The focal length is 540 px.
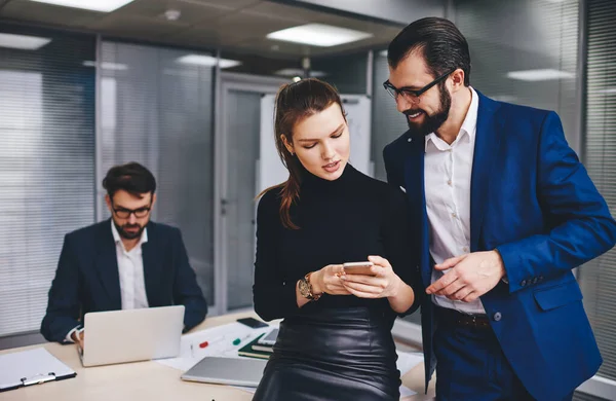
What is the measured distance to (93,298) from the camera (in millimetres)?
2725

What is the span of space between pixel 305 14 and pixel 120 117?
2.07m

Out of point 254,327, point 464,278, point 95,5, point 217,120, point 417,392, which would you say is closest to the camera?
point 464,278

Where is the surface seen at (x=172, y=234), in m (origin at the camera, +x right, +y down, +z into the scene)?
(-0.75, 0.19, 2.97)

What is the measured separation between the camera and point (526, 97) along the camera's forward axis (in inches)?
148

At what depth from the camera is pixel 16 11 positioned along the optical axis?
4273 millimetres

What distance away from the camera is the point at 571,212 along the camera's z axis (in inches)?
59.5

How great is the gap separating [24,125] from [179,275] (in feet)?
8.66

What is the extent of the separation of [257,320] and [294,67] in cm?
432

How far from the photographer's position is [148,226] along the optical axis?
2.93 meters

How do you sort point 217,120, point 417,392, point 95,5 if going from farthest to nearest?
point 217,120
point 95,5
point 417,392

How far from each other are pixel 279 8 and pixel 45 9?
1.85 metres

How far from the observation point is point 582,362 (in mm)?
1620

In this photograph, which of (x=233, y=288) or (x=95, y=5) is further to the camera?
(x=233, y=288)

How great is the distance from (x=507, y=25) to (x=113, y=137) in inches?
141

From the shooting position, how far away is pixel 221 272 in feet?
19.5

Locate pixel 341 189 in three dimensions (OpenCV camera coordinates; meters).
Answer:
(0.10, -0.03, 1.62)

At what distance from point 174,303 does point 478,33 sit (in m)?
2.99

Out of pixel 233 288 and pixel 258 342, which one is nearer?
pixel 258 342

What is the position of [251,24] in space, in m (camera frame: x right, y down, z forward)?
(-0.51, -1.56, 4.74)

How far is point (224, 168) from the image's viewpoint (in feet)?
19.4

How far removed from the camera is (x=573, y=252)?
4.85 ft

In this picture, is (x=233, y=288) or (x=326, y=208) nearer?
(x=326, y=208)
